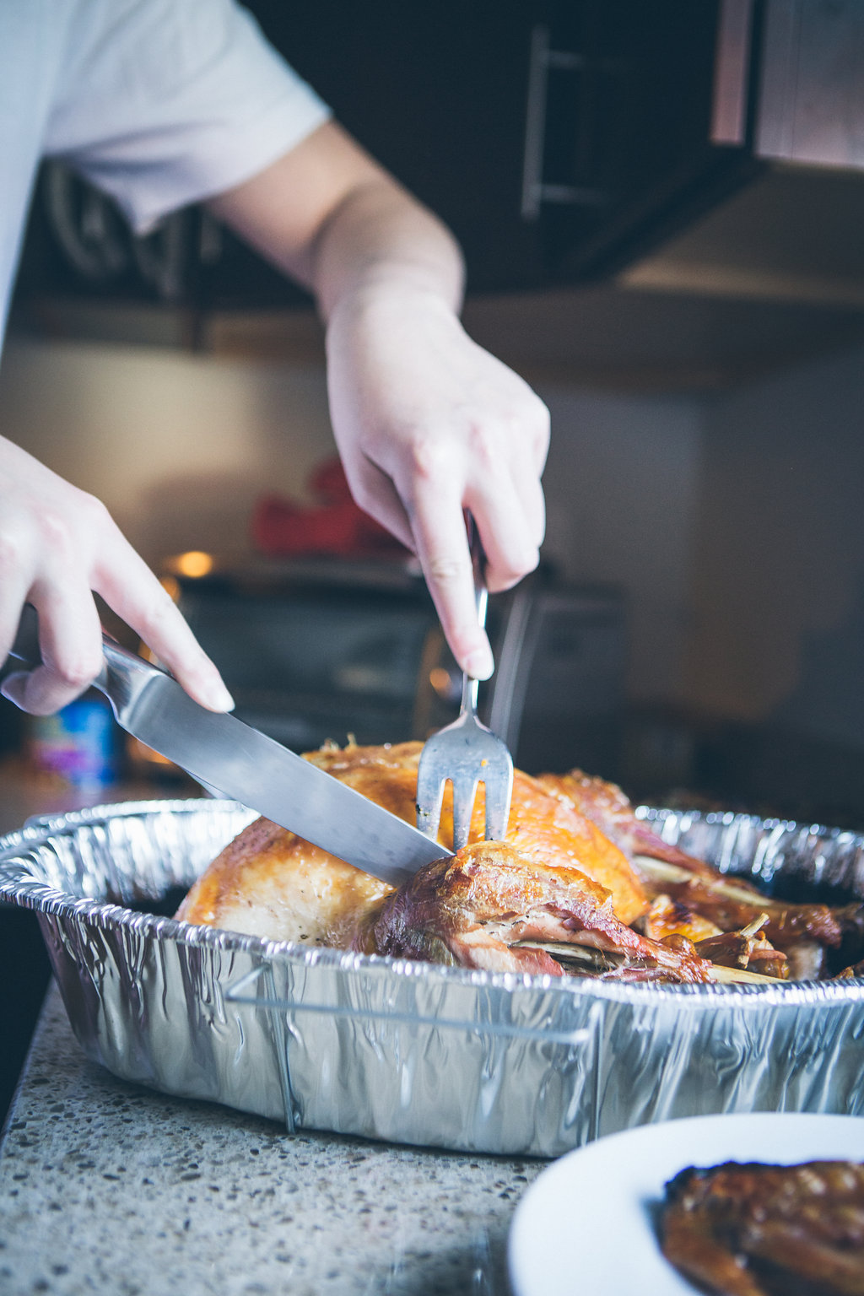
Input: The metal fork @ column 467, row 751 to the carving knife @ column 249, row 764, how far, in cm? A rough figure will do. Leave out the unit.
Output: 11
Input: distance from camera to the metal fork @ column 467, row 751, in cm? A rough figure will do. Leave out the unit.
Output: 65
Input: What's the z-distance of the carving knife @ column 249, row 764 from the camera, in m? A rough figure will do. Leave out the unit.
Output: 0.61
